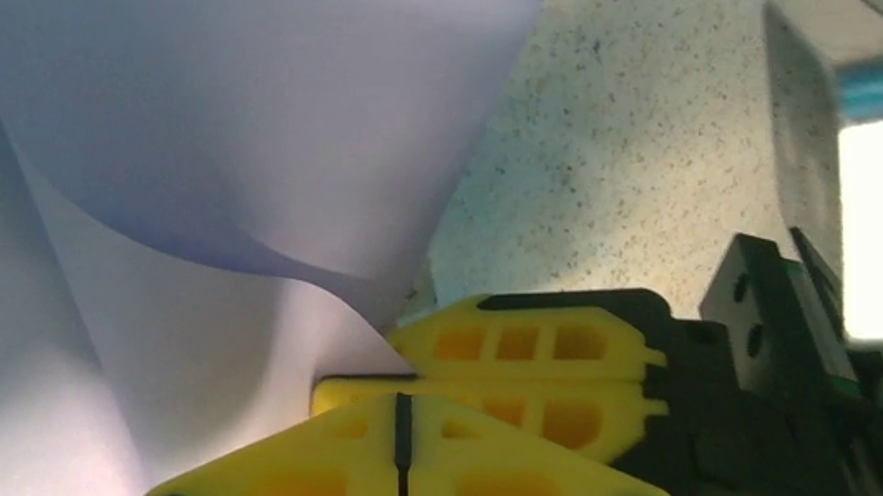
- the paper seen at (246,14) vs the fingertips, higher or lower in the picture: higher
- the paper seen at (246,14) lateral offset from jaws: 0.025 m left
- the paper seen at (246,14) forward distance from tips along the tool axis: 0.035 m
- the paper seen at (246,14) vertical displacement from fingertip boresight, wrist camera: 0.052 m up
